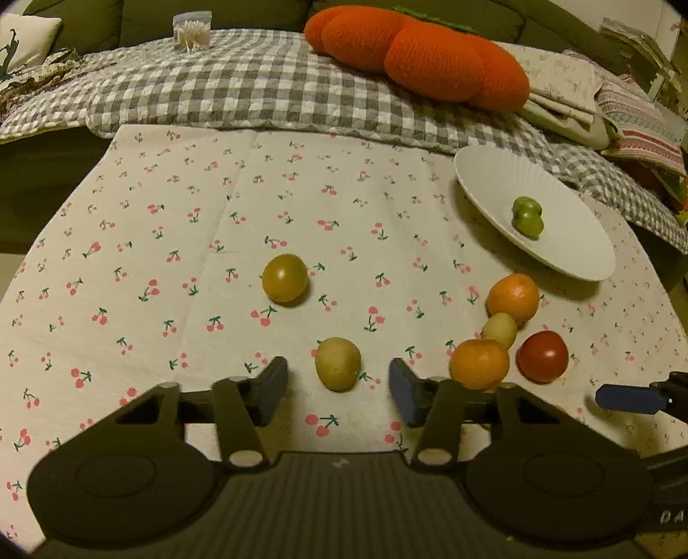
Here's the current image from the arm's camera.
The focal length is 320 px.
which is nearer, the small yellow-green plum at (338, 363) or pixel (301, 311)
the small yellow-green plum at (338, 363)

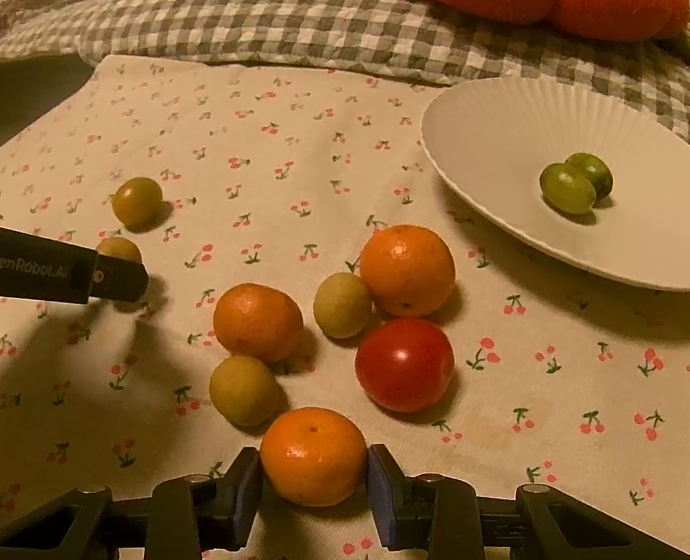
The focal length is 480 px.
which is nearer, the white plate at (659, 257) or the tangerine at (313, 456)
the tangerine

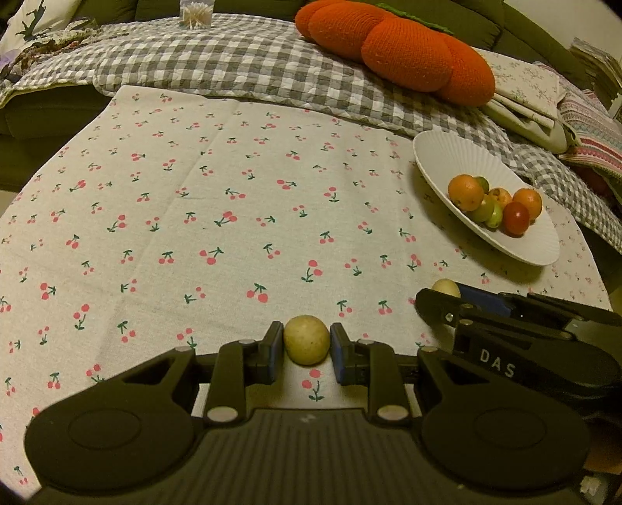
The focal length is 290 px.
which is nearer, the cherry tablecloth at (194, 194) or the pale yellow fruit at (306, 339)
the pale yellow fruit

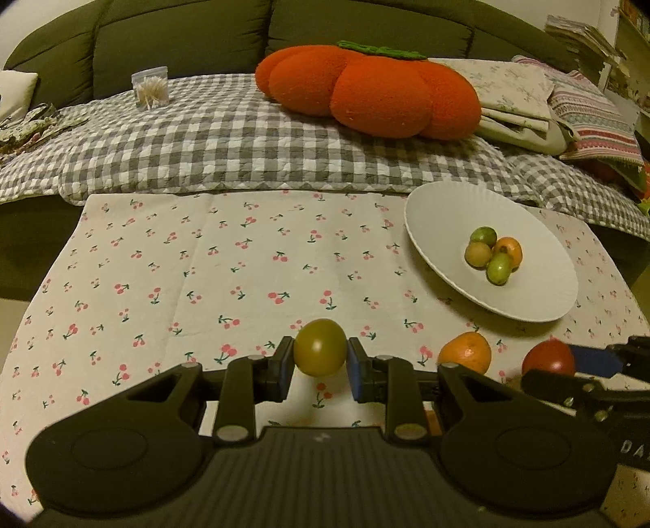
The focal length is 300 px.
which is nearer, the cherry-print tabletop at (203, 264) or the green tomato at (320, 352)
the green tomato

